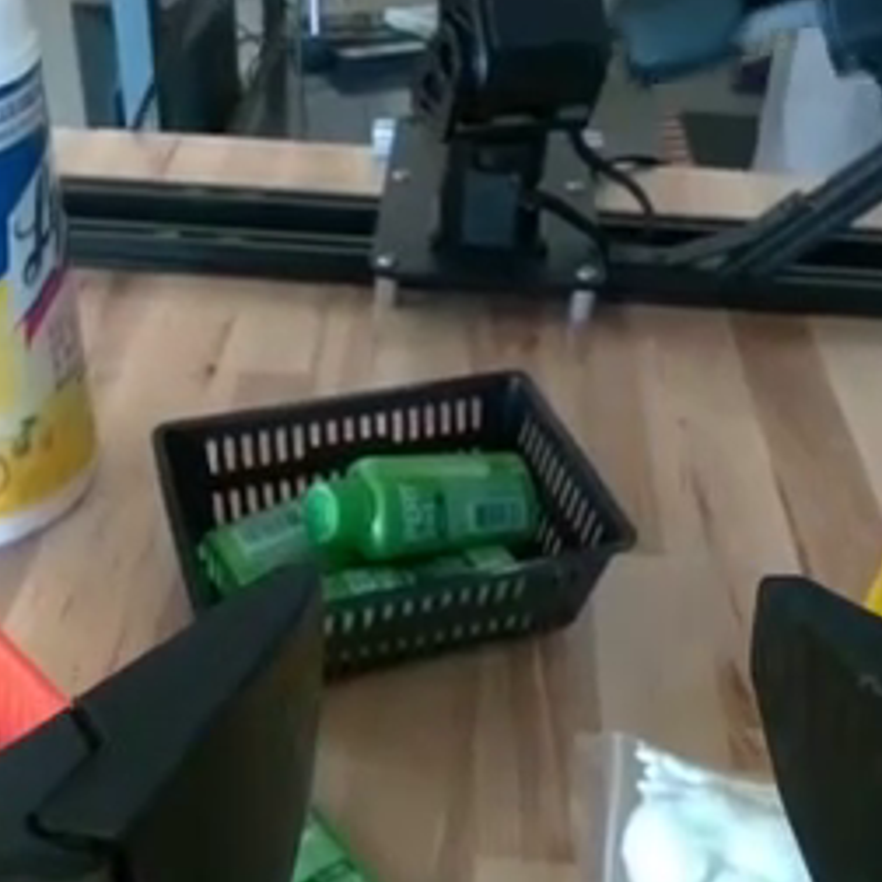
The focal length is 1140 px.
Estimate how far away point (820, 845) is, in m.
0.09
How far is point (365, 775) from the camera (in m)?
0.38
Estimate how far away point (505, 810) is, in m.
0.37
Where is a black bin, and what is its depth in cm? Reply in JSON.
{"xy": [243, 463], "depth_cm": 44.8}
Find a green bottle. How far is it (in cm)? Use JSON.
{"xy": [414, 505], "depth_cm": 41.8}
